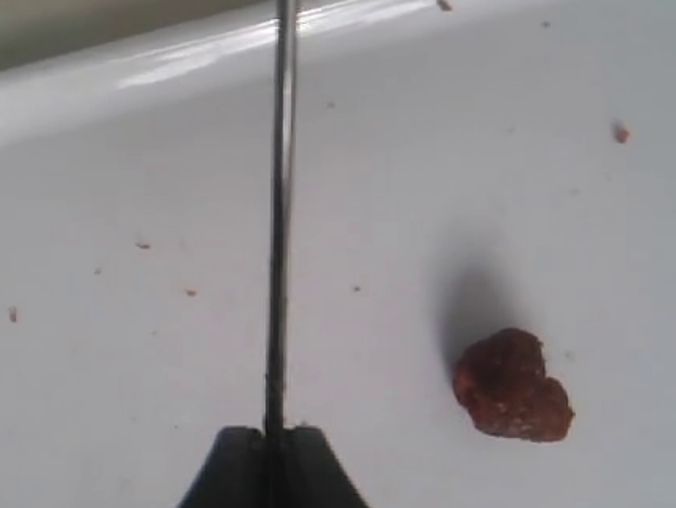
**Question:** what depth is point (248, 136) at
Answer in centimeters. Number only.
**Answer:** 24.1

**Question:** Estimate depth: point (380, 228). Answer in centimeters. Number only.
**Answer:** 23.2

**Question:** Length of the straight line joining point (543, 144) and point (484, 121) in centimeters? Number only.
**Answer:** 1.8

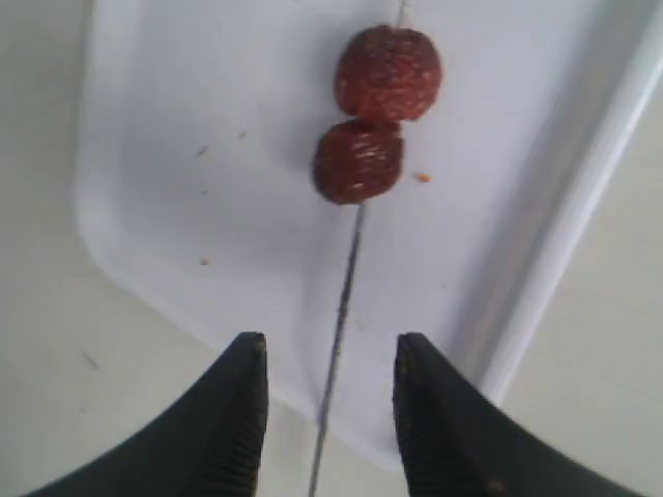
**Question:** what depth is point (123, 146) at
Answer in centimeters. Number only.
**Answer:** 21.9

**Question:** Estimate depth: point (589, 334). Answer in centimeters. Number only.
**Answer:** 13.3

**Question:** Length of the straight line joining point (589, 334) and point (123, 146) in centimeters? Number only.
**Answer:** 18.8

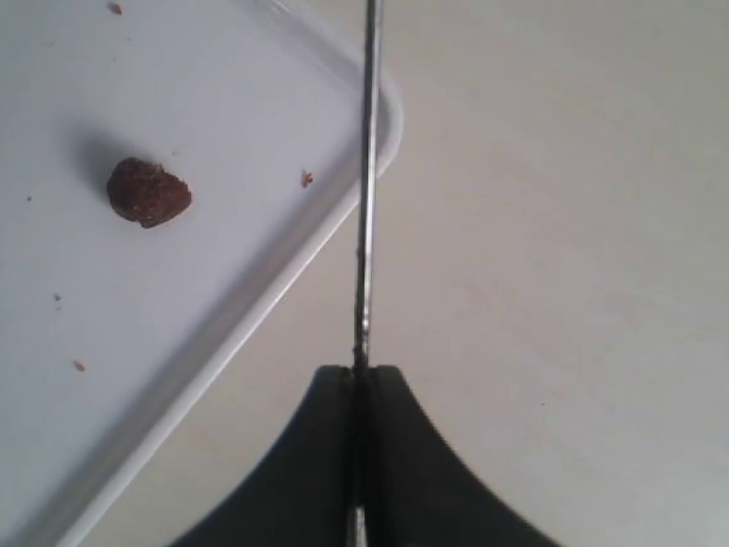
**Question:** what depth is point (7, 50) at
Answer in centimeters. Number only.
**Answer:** 25.5

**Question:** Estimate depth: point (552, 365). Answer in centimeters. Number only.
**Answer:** 27.2

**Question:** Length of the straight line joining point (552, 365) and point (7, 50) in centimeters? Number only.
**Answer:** 26.3

